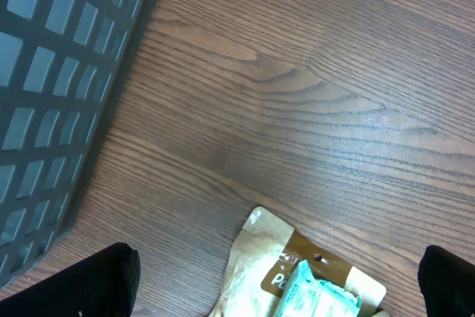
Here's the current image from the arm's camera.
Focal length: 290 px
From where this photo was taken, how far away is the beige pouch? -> Looks like 26.8 centimeters.
